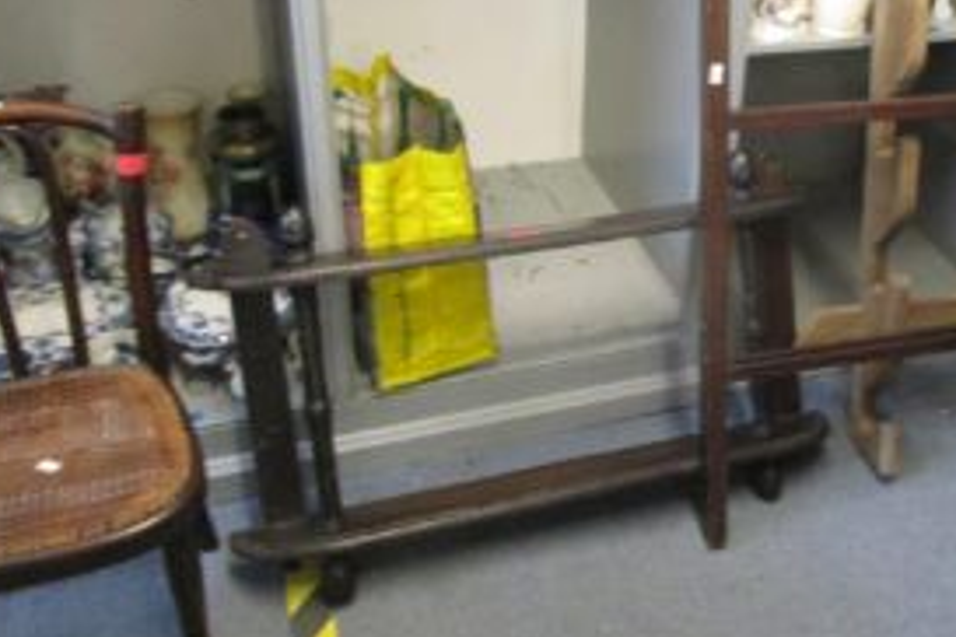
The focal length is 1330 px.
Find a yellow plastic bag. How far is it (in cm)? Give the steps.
Pixel: (411, 218)
Edge pixels: (383, 57), (439, 376)
Size in pixels = √((439 − 383)² + (376 − 57)²) = 324 px
True size ≈ 42.5 cm
Depth = focal length × true size ÷ size in pixels = 1330 × 42.5 ÷ 324 = 174.5 cm
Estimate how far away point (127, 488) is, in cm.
133.4
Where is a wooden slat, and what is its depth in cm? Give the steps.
Pixel: (513, 491)
Edge pixels: (232, 547), (821, 428)
Size in pixels = √((821 − 232)² + (547 − 428)²) = 601 px
True size ≈ 73.9 cm
Depth = focal length × true size ÷ size in pixels = 1330 × 73.9 ÷ 601 = 163.5 cm
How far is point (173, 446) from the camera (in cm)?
137.9
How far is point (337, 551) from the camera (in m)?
1.572
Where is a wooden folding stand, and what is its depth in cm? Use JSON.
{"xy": [891, 106], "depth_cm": 159.7}
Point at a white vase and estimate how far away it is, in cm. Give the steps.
Pixel: (176, 162)
Edge pixels: (169, 92), (187, 239)
Size in pixels = √((187 − 169)² + (239 − 92)²) = 148 px
True size ≈ 21.3 cm
Depth = focal length × true size ÷ size in pixels = 1330 × 21.3 ÷ 148 = 191.4 cm
